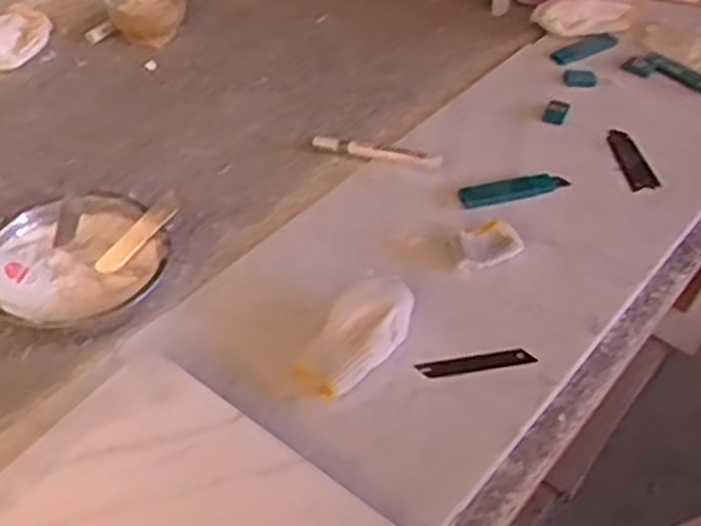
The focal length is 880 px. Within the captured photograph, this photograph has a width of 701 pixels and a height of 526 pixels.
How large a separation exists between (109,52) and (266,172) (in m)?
0.316

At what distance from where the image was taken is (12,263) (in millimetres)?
732

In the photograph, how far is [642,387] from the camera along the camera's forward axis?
1567 millimetres

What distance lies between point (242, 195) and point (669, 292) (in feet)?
1.383

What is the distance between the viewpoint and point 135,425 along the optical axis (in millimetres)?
637

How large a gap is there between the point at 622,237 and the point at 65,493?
1.836 ft

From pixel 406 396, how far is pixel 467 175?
0.305 metres

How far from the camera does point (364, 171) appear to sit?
35.89 inches

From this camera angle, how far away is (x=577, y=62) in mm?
1096

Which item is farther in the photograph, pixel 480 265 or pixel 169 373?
pixel 480 265

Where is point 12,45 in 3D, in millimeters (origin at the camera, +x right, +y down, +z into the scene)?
(-393, -253, 1025)

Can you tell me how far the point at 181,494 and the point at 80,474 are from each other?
0.070 m

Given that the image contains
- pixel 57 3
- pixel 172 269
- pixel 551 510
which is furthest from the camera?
pixel 551 510

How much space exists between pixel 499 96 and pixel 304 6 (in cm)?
31.5

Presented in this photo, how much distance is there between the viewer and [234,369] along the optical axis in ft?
2.390

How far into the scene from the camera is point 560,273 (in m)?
0.820

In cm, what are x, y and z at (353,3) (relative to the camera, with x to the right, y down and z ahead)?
(0.4, -34.7, 118.3)

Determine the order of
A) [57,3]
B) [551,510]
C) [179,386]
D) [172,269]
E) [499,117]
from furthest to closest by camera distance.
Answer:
[551,510] → [57,3] → [499,117] → [172,269] → [179,386]

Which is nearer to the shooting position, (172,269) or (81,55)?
(172,269)

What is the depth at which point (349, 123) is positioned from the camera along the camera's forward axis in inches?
38.93

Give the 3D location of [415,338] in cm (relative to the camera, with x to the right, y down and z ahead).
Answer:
(5.5, 6.4, 74.2)

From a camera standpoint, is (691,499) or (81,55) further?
(691,499)

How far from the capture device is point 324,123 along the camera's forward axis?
98.3 cm
